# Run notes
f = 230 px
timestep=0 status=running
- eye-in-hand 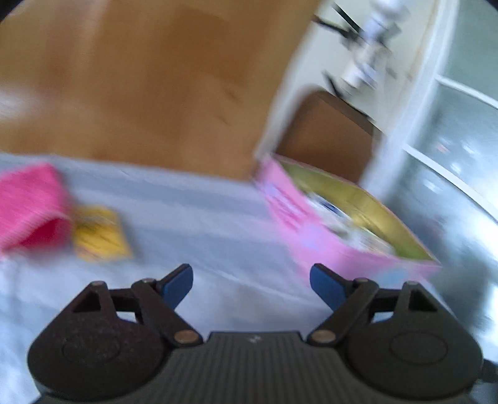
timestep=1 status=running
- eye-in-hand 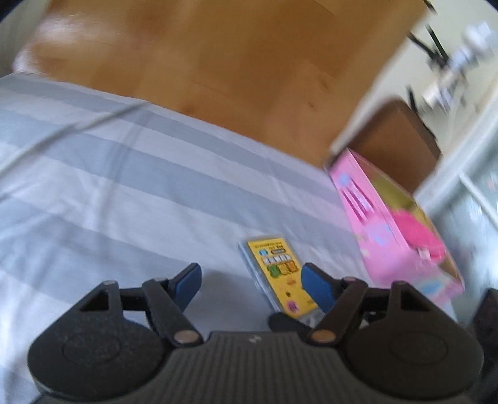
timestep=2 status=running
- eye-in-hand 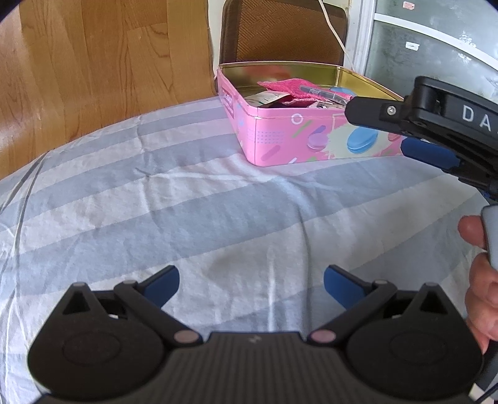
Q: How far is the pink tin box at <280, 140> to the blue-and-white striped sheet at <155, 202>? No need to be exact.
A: 6 inches
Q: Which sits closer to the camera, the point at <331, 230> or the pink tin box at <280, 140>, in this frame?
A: the point at <331, 230>
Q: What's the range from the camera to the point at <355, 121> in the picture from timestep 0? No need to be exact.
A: 20 inches
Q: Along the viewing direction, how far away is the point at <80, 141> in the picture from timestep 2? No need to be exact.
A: 12 inches
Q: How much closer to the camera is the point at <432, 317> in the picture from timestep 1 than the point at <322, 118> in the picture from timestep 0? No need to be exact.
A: 17 inches
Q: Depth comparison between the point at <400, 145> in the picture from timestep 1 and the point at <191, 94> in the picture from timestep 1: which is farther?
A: the point at <400, 145> in the picture from timestep 1
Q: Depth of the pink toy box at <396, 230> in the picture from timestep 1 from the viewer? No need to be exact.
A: 10 inches
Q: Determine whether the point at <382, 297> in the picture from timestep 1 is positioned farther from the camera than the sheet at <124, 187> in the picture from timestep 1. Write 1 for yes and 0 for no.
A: 0
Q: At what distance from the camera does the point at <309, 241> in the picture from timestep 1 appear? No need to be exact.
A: 10 inches
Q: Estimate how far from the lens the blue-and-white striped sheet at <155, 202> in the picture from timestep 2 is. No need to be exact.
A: 8 inches
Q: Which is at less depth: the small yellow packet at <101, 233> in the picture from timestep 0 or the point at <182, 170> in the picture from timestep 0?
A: the small yellow packet at <101, 233> in the picture from timestep 0
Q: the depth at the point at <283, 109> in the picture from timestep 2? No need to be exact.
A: 8 inches
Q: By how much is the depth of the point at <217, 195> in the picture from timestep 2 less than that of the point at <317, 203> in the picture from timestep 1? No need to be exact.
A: 5 inches
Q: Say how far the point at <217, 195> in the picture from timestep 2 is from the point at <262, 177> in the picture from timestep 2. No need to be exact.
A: 2 inches
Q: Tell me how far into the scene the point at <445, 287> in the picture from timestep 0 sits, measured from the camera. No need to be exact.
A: 17 inches
